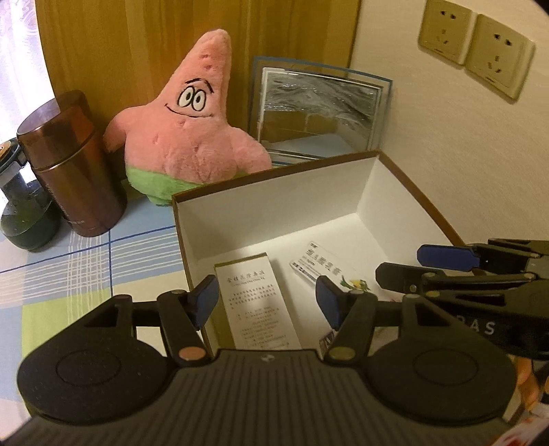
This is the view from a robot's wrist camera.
Q1. Tell me which of the spot at x=166, y=156 and the spot at x=188, y=245 is more distant from the lens.
A1. the spot at x=166, y=156

Q2. Order the spot at x=321, y=35 and the spot at x=92, y=372 by distance to the camera: which is closest?
A2. the spot at x=92, y=372

Q3. the depth at the spot at x=115, y=30? Round it.
A3. 0.22 m

Q4. Estimate depth: the spot at x=232, y=307. Round it.
A4. 0.24 m

Q5. What's the depth of the spot at x=91, y=46 in this frame? Round it.
A5. 0.22 m

Q6. Measure the straight-line distance from the spot at x=188, y=245 to the spot at x=166, y=156. Round it.
A6. 0.12 m

